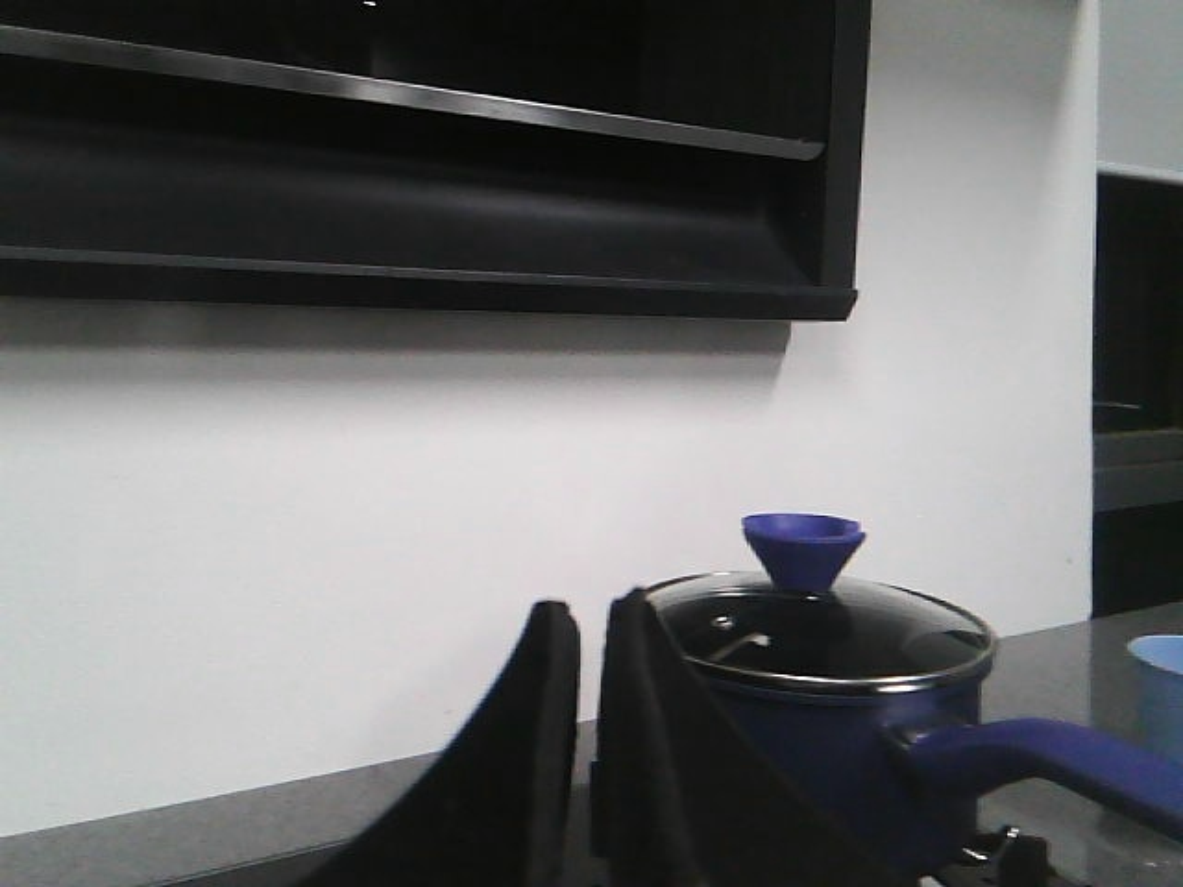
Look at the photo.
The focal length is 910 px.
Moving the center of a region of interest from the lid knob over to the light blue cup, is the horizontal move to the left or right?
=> Right
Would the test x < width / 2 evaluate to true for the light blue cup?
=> No
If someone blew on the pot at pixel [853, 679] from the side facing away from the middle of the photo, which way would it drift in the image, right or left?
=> Left
